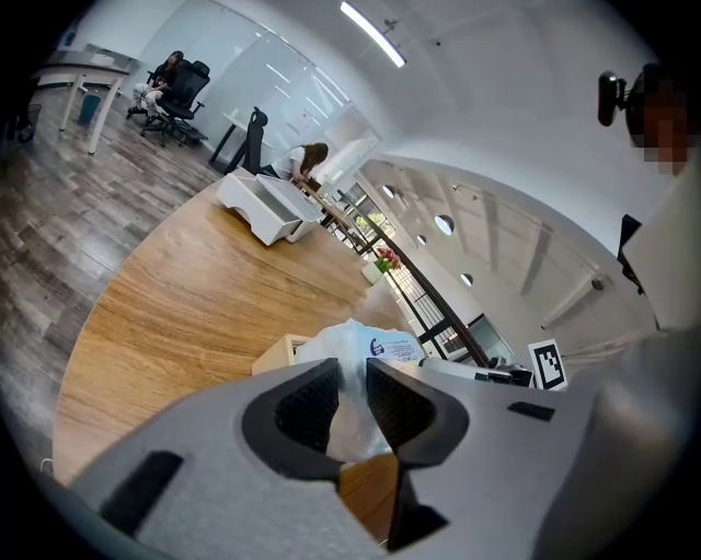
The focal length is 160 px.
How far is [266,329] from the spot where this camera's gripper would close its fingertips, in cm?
16.1

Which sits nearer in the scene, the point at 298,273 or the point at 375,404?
the point at 375,404

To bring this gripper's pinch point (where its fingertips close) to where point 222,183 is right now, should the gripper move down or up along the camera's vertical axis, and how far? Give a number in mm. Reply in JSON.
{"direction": "up", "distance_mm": 254}

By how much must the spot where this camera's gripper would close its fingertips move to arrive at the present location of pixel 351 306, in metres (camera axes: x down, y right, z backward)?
(0.031, -0.003, -0.354)

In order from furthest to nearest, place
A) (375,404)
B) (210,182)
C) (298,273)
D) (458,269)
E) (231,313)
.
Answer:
(458,269) → (210,182) → (298,273) → (231,313) → (375,404)

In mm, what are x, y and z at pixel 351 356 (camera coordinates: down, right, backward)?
(57, 1, -111)

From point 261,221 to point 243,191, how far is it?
7.5 centimetres

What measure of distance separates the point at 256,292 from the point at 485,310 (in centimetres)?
667.1

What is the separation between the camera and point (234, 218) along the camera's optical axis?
0.314 metres

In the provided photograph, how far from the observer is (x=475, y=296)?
4.923 meters

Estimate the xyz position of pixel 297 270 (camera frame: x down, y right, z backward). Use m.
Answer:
(-0.016, -0.122, -0.377)

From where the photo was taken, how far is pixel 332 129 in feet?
8.690

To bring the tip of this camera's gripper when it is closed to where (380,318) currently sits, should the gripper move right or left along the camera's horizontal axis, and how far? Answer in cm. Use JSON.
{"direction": "right", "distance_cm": 10.2}

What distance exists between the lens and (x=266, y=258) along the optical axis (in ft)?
1.044

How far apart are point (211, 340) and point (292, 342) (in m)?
0.100

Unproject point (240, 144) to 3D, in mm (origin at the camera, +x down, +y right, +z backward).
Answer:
(-2220, -1819, -2004)

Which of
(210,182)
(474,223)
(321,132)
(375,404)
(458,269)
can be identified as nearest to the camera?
(375,404)

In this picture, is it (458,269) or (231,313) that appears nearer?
(231,313)

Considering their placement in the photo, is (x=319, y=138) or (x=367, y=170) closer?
(x=319, y=138)

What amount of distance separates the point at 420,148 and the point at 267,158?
8.689 ft

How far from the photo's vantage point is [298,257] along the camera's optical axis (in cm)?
42.7

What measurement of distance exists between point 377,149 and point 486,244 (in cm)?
408.7

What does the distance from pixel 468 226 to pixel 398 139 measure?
3357mm

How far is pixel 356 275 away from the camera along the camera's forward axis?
712 mm

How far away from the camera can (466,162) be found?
1432mm

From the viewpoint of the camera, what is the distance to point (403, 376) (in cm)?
7.8

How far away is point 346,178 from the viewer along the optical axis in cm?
325.4
